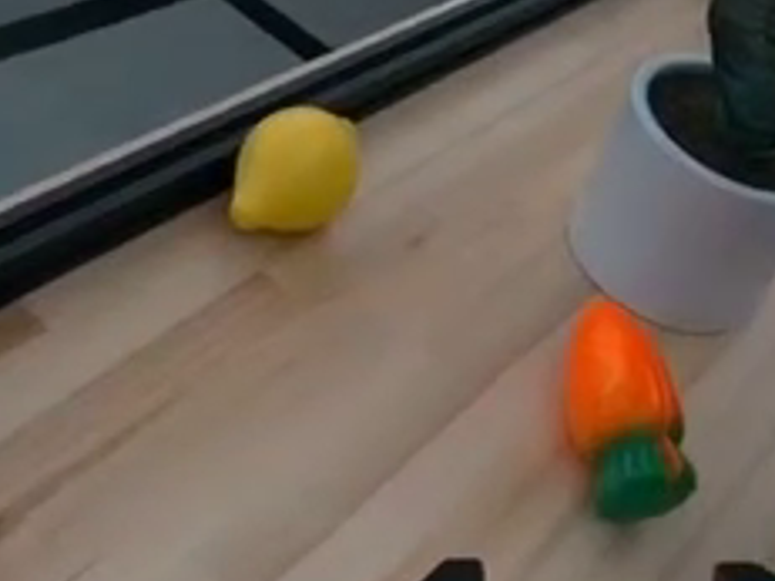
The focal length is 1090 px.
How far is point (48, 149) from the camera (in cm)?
160.6
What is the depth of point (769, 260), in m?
0.44
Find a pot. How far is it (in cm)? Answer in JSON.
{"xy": [686, 236], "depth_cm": 42.7}
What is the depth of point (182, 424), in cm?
35.4
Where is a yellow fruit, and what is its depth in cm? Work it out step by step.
Location: (300, 159)
Edge pixels: (236, 169), (357, 169)
Size in pixels = 357 - 236 = 121 px
Physical size ≈ 4.5 cm
Distance from the camera = focal length × physical size / size in pixels = 1090 × 4.5 / 121 = 40.5 cm
